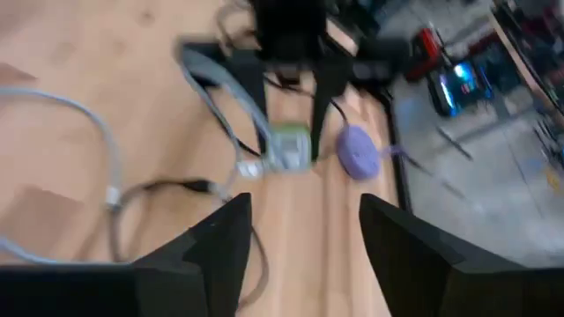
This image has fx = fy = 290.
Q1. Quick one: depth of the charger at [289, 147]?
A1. 213 mm.

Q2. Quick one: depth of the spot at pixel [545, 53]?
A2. 2617 mm.

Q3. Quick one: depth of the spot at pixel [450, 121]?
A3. 3063 mm.

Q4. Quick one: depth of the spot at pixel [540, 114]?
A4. 2464 mm.

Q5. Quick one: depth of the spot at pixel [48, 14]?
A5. 324 mm.

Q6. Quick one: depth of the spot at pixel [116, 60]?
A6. 349 mm.

